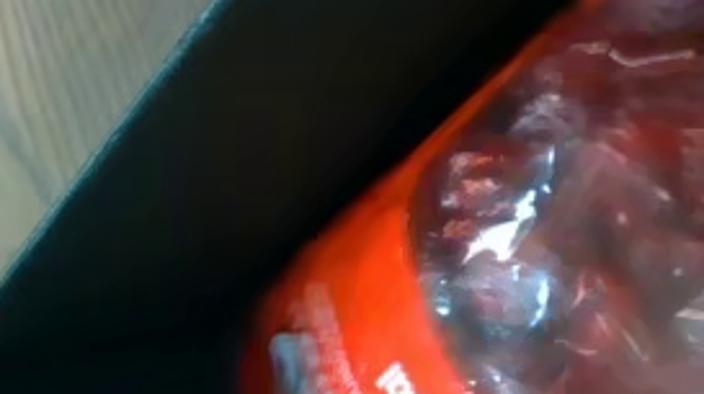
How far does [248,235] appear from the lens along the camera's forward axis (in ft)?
0.57

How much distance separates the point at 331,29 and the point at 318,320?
0.194 ft

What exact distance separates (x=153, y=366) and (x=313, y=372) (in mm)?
47

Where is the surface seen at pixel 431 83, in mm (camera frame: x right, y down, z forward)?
(15, -21, 158)

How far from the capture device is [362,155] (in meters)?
0.17

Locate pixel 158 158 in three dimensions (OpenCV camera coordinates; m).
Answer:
(-0.032, -0.006, 0.140)

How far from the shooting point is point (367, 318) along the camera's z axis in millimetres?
154

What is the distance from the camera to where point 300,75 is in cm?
13.9

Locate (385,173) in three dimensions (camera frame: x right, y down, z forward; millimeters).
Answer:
(7, -4, 168)

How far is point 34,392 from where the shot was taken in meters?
0.17

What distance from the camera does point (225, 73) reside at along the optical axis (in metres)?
0.13

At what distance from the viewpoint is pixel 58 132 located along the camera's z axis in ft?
0.93

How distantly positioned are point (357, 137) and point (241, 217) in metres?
0.03

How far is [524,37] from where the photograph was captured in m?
0.16

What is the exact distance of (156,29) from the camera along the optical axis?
0.26m

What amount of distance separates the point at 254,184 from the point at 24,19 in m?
0.18
